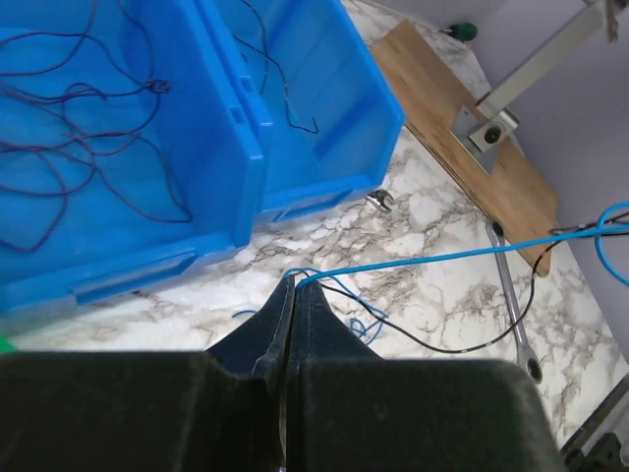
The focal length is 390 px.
Operator: Report the depth value at the surface at (264,120).
Robot: Maybe 24.1 centimeters.
Operator: Is it more than 20 centimeters from the camera to the surface at (347,73)? (Y/N)
Robot: Y
Operator: Guess how far the surface at (50,222) is from the lens.
Robot: It's roughly 25.4 centimeters from the lens.
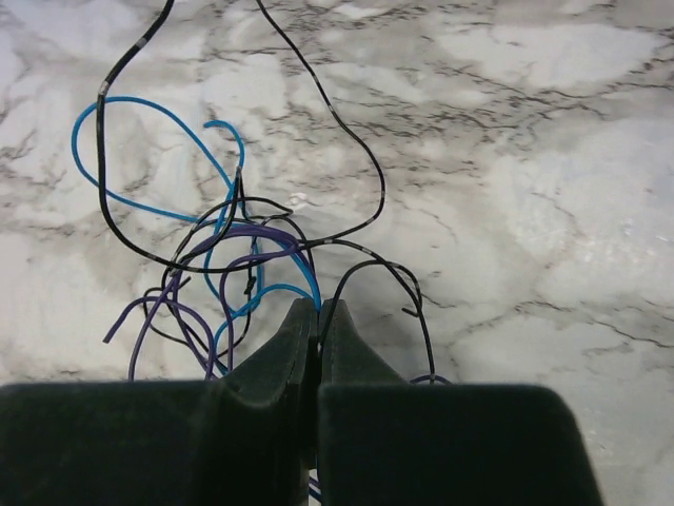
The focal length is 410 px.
Operator: Report the depth value at the surface at (642,57).
Robot: Maybe 14.5 centimeters.
Operator: Is it more than 10 centimeters from the camera to the surface at (309,183)? (Y/N)
Robot: Y
Operator: Guess how far the surface at (318,188) is from the lens.
Robot: It's roughly 17.6 centimeters from the lens.
